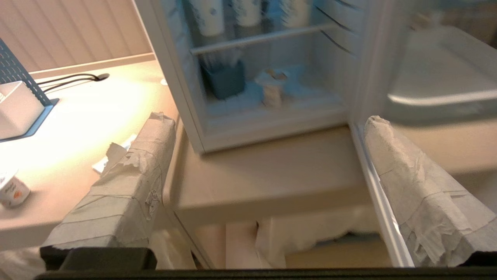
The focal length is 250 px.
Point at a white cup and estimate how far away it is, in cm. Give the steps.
Position in the image: (211, 25)
Edge pixels: (195, 18), (223, 17)
Size in pixels = √((223 - 195)² + (18 - 17)²) = 28 px
Real size ≈ 5.6 cm
Depth = focal length × real size / size in pixels = 250 × 5.6 / 28 = 50.0 cm
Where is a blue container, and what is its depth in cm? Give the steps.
Position in the image: (225, 80)
Edge pixels: (222, 67), (226, 98)
Size in pixels = √((226 - 222)² + (98 - 67)²) = 31 px
Real size ≈ 7.5 cm
Depth = focal length × real size / size in pixels = 250 × 7.5 / 31 = 60.5 cm
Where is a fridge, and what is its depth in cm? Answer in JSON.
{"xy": [361, 58], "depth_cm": 43.4}
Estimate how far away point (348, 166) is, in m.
0.49
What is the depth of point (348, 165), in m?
0.49
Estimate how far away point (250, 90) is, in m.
0.62
